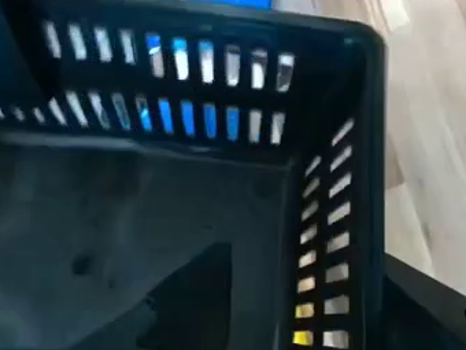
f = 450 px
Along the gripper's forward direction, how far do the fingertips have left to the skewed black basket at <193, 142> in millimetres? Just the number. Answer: 75
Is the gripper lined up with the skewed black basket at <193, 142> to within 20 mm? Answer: no
